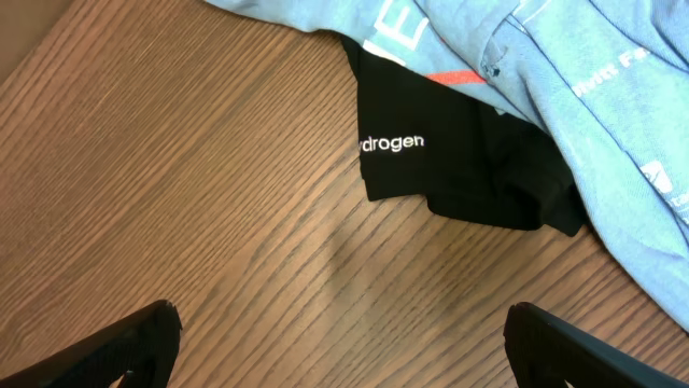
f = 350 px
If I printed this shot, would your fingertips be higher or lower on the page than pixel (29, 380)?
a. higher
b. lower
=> a
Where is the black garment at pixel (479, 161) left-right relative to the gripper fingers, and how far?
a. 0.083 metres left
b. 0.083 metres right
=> b
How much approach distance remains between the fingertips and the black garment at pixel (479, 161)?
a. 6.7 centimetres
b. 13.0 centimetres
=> b
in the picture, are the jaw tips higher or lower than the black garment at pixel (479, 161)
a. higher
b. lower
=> b
